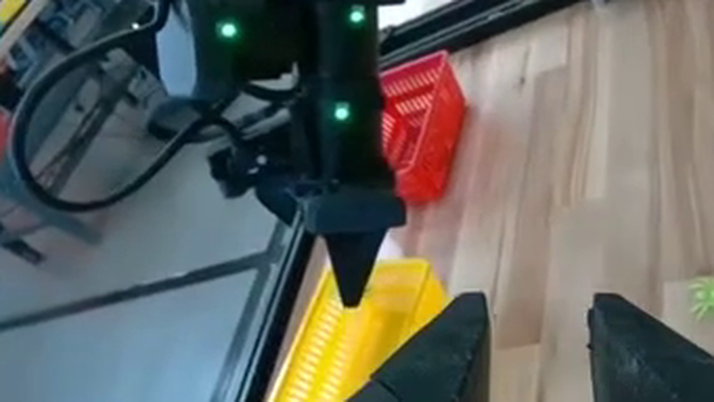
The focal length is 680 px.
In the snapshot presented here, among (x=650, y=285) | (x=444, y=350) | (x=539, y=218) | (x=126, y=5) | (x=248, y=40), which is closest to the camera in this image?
(x=444, y=350)

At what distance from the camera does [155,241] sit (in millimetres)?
3221

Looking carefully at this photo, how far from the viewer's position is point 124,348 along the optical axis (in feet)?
9.243

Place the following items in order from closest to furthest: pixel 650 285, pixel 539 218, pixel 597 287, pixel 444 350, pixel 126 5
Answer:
pixel 444 350, pixel 650 285, pixel 597 287, pixel 539 218, pixel 126 5

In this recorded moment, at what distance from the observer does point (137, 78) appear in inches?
176.61

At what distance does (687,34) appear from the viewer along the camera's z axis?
21.14 inches

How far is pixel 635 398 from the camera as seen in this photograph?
0.078m

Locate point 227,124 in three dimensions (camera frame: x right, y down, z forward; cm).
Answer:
(-7.2, -4.4, 41.0)

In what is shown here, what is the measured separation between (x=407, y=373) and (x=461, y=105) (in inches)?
24.33

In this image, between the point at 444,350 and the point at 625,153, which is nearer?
the point at 444,350

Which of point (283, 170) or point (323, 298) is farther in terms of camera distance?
point (323, 298)

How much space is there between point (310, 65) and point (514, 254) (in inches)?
8.64

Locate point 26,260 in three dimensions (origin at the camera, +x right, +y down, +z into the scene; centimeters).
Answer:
(-179.4, 33.4, 413.6)

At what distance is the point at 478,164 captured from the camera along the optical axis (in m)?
0.621

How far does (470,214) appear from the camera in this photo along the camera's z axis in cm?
58.6

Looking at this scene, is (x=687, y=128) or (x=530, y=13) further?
(x=530, y=13)

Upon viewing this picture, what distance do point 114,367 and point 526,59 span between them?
2489 millimetres

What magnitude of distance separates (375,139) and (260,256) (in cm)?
215.1

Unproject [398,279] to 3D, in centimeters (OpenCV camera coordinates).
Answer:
(3.4, 6.1, 53.3)

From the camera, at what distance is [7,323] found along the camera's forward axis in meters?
3.756

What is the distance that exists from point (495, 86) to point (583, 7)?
0.393 ft

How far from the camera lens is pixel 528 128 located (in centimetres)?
60.2

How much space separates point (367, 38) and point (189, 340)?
226.8 centimetres
